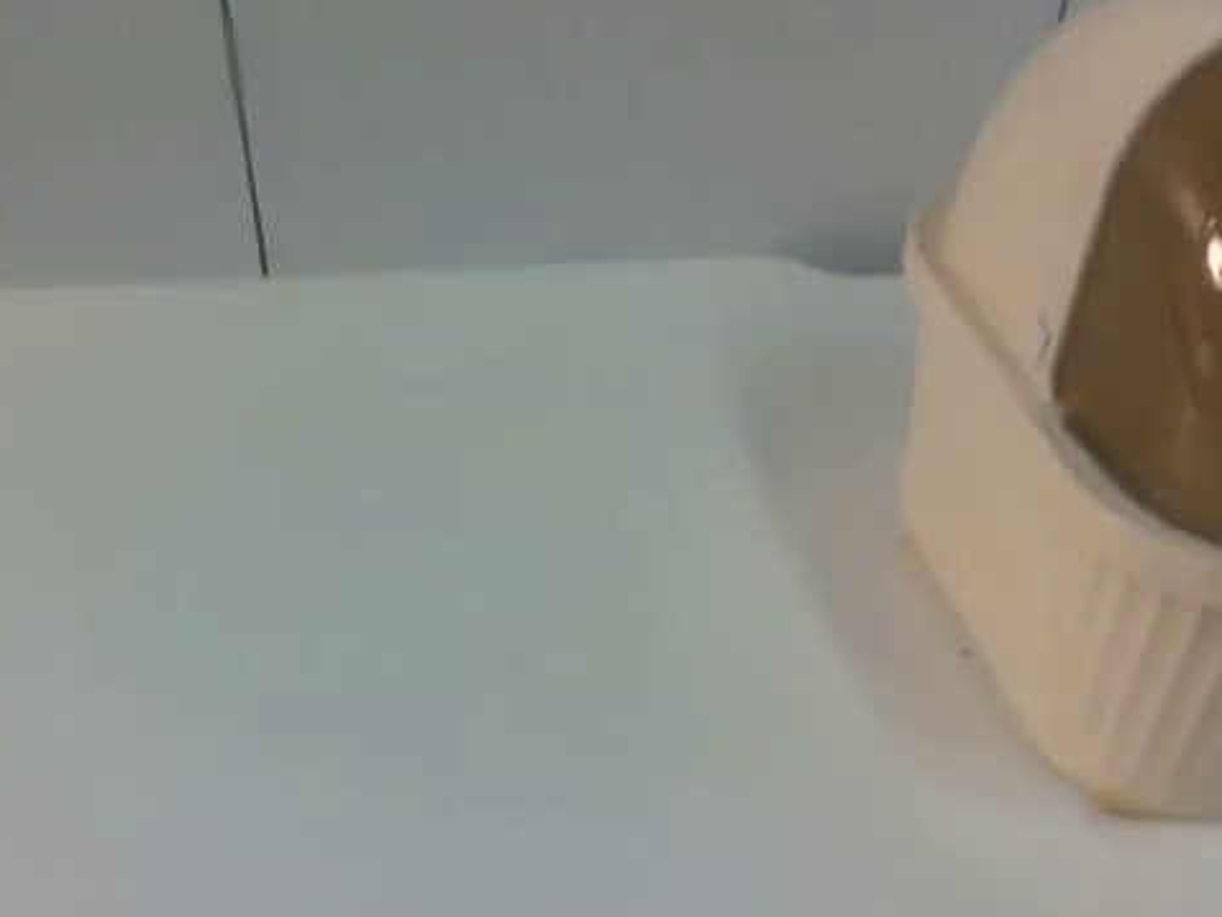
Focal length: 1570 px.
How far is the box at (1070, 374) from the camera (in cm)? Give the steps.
True size ≈ 25.4 cm
Endpoints: (1070, 24), (1070, 777)
Apparent size = 777 − 24 = 753 px
Distance from the camera = focal length × true size ÷ apparent size = 1570 × 25.4 ÷ 753 = 53.0 cm
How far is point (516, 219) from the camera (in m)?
0.838
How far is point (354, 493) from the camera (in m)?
0.707
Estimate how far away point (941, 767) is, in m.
0.570
